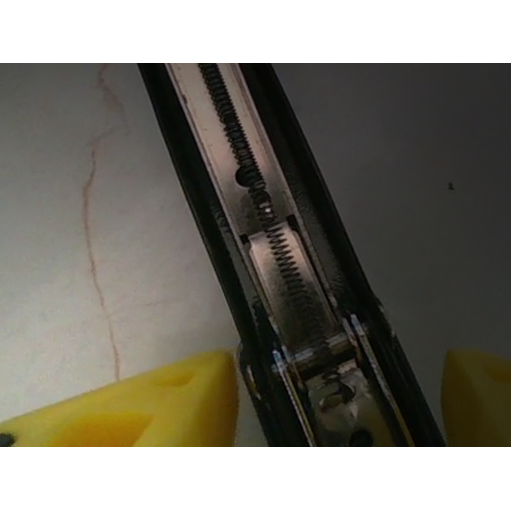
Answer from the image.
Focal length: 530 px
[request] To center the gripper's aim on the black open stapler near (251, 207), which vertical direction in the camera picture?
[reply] I'd say up.
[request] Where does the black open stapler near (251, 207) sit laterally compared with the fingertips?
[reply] Approximately 15 millimeters to the left.
